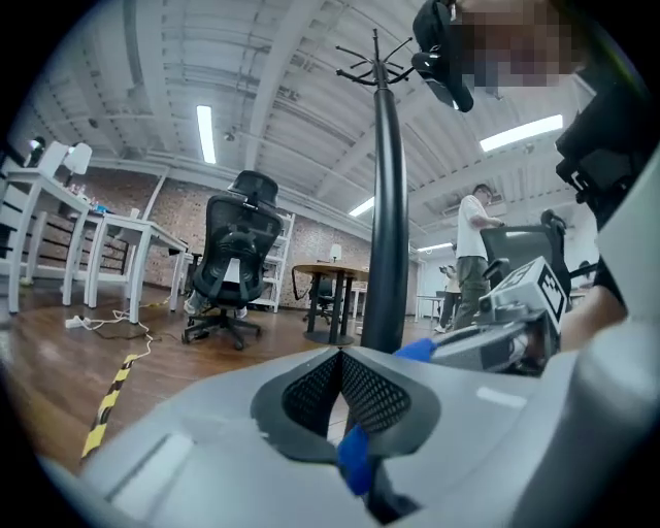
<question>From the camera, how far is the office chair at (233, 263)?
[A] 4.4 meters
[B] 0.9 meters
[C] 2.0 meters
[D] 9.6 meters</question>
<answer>[B]</answer>
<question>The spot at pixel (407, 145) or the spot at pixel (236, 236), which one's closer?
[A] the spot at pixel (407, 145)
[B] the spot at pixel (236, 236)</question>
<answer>[B]</answer>
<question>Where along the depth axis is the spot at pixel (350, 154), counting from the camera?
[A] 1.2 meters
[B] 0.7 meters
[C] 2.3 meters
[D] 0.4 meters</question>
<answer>[C]</answer>
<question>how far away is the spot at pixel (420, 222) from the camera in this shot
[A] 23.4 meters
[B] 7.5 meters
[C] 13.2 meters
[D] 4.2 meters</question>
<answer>[D]</answer>
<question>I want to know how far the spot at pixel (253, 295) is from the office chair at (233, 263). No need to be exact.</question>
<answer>0.3 meters.</answer>
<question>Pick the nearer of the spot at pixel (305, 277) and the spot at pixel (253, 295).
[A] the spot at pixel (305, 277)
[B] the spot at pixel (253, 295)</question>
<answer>[B]</answer>
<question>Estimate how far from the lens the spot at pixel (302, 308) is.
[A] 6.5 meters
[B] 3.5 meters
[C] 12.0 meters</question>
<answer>[B]</answer>
